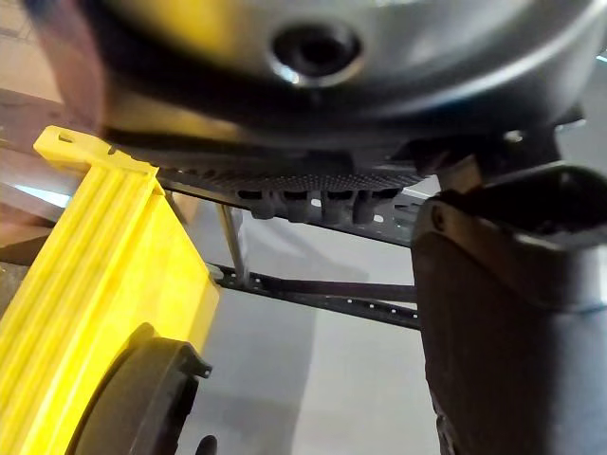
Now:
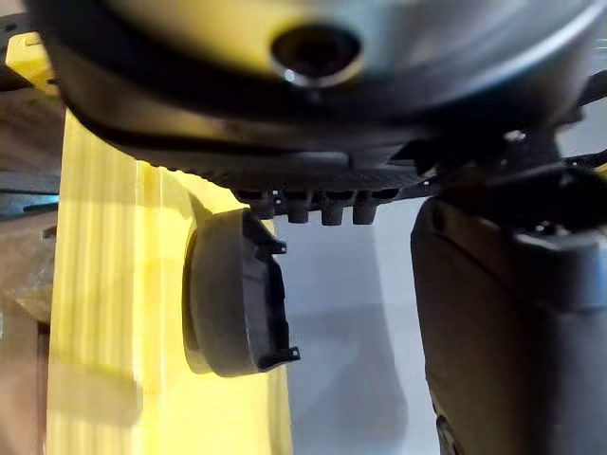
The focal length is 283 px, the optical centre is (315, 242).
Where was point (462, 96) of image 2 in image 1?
on the gripper
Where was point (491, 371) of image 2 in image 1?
on the gripper
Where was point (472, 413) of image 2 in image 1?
on the gripper
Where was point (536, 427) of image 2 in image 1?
on the gripper
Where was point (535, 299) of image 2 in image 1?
on the gripper
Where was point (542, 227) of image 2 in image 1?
on the gripper
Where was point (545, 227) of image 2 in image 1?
on the gripper
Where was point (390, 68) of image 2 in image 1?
on the gripper
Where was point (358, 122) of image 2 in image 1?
on the gripper
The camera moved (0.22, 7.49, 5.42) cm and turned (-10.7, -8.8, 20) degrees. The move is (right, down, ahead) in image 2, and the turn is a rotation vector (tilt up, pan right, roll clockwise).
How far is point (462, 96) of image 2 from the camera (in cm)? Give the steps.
Match in image 1: it moves with the camera, so can't triangulate
Depth by eye ≈ 4.5 cm
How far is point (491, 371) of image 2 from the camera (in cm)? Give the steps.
Match in image 1: it moves with the camera, so can't triangulate
Depth by eye ≈ 6.6 cm
